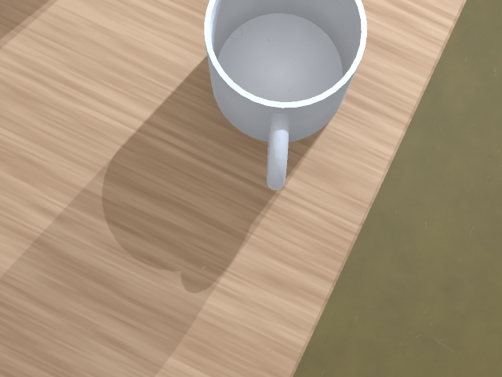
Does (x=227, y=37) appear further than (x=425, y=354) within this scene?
No

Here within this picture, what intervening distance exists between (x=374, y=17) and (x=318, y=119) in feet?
0.31

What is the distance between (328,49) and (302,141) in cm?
6.1

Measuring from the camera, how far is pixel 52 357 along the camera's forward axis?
0.53 m

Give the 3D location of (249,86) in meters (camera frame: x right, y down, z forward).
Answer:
(-0.001, -0.064, 0.548)

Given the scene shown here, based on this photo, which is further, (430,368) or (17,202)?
(430,368)

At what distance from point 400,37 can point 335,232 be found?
5.17 inches

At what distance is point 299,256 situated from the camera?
53.7cm

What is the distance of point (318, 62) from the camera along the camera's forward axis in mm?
550

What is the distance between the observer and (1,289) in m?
0.53

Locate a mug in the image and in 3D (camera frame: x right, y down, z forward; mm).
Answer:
(282, 67), at (20, -76, 550)

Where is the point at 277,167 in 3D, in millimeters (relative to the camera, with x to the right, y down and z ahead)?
(14, -11, 469)

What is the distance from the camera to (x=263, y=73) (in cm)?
54.9

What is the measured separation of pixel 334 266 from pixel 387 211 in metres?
0.95

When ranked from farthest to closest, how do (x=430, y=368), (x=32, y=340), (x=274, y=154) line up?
(x=430, y=368)
(x=32, y=340)
(x=274, y=154)

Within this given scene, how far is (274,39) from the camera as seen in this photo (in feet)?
1.81

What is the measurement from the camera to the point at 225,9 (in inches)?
19.65

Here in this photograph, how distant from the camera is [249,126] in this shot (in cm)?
51.9
